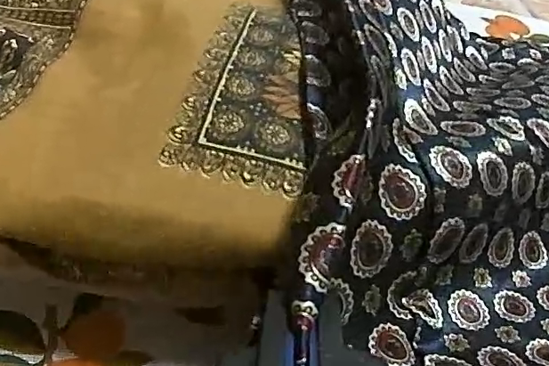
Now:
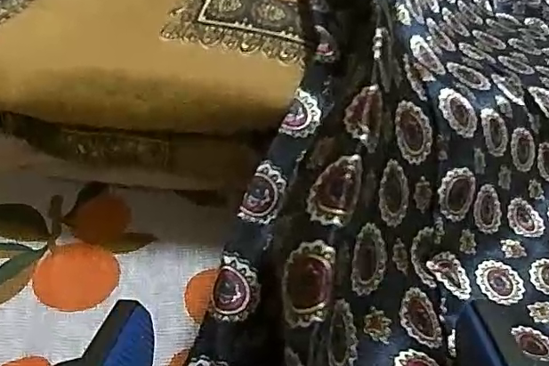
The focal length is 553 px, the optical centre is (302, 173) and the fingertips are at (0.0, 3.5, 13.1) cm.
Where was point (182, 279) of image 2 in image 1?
out of view
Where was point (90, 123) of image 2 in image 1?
[82, 253]
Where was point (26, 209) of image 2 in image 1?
[21, 319]
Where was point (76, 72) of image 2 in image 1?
[68, 202]
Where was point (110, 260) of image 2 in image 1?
out of view
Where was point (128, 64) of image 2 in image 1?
[123, 196]
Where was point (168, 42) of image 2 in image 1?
[166, 168]
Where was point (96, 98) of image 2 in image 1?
[89, 230]
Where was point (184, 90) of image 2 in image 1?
[180, 230]
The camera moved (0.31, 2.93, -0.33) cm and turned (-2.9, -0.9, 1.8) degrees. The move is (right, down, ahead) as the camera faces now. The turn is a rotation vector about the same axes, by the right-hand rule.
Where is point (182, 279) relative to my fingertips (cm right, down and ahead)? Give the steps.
In image 1: out of view, so can't triangulate
Estimated depth ≈ 15.2 cm
Right of the camera = (x - centre x) · depth / focal length = (182 - 302) · 15.2 / 553 = -3.3 cm
Down from the camera = (y - centre y) · depth / focal length = (279 - 173) · 15.2 / 553 = 2.9 cm
Offset = (right, down, depth) - fingertips = (-3.3, 2.9, 15.2) - (0.0, 3.5, 13.1) = (-3.3, -0.6, 2.1) cm
If I closed now, would that point be between the fingertips? no
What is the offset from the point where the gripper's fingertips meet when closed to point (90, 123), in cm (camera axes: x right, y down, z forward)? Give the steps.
In image 1: (82, 253)
Lens distortion: noticeable, but triangulation still works here
Without the rotation = (82, 253) rotated by (2.9, 0.9, -1.8) degrees = (95, 231)
Shift in y = 231 - 123 = 108 px
Pixels from centre = 231 - 173 = 58 px
Depth = (focal length · move down - pixels from centre · move ahead) / shift = (553 · 2.93 - 58 · (-0.33)) / 108 = (1620.29 - (-19.14)) / 108 = 1639.43 / 108 = 15.2 cm
Right of the camera ≈ -6.2 cm
Down from the camera ≈ -1.5 cm
Offset = (right, down, depth) - fingertips = (-6.2, -1.5, 15.2) - (0.0, 3.5, 13.1) = (-6.2, -5.0, 2.1) cm
If I closed now, would that point be between the fingertips? no
